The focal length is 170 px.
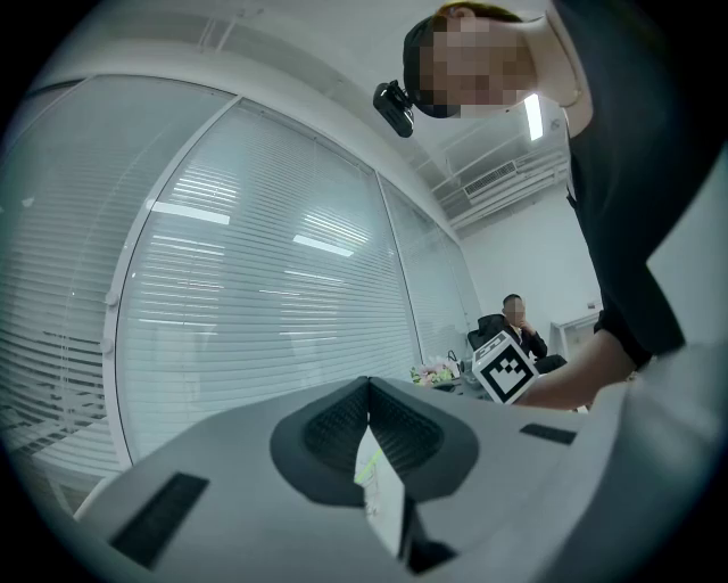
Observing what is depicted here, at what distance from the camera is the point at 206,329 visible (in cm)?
31.3

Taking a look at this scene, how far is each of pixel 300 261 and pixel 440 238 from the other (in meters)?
1.857

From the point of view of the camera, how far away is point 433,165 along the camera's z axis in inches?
91.14

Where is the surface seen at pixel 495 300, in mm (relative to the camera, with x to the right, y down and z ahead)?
(2072, 160, 2323)

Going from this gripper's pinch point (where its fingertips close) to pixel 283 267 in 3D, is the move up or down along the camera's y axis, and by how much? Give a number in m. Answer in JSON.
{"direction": "up", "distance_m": 0.126}

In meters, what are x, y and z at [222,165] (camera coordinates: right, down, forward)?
(-0.497, -0.437, 0.419)

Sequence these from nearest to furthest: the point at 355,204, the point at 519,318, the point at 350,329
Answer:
the point at 350,329 < the point at 355,204 < the point at 519,318

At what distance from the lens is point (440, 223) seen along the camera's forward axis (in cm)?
222.0

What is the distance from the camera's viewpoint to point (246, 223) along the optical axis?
0.453m

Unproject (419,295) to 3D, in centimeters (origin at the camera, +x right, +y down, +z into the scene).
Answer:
(34.1, 3.5, 103.3)

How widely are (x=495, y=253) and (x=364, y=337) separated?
2979 millimetres

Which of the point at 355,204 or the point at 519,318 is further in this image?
the point at 519,318

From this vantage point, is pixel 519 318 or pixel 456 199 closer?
pixel 519 318

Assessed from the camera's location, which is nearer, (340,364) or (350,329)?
(340,364)

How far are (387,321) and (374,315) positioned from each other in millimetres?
81

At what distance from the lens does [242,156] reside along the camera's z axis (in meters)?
0.485

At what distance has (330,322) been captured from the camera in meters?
0.567

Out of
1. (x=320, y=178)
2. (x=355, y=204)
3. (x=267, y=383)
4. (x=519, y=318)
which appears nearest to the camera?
(x=267, y=383)

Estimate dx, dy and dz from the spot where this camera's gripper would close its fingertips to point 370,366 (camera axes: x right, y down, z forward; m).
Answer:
(0.016, 0.237, 0.510)

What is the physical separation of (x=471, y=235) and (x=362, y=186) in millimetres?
2705

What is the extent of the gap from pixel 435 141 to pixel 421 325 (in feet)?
8.372

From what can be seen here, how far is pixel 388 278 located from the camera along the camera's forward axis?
0.873 meters

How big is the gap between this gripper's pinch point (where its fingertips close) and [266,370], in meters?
0.408

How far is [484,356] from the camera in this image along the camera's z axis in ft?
0.602

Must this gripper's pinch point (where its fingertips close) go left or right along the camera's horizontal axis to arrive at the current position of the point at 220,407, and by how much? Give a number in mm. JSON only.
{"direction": "left", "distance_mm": 337}

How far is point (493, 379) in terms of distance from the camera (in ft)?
0.516

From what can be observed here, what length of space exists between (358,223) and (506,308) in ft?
4.584
